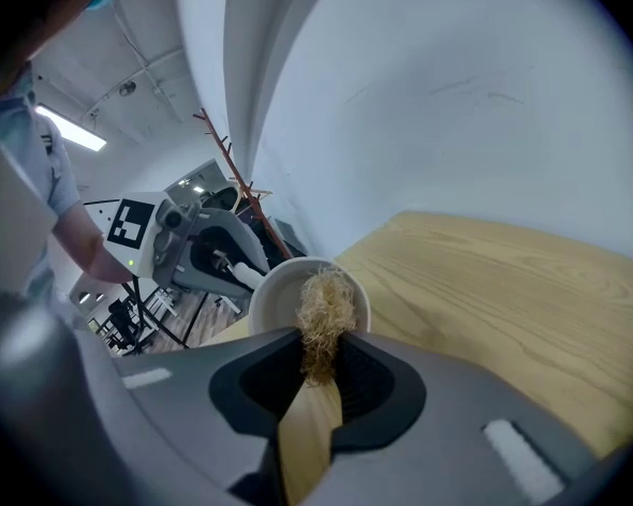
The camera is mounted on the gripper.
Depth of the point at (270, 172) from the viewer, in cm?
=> 116 centimetres
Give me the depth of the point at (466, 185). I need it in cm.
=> 21 centimetres
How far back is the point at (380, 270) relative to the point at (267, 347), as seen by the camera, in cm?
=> 18 centimetres
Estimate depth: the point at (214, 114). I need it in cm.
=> 91 centimetres
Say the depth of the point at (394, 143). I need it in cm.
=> 28 centimetres
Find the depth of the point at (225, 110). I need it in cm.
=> 62 centimetres
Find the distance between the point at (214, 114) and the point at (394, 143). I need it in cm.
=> 144 centimetres
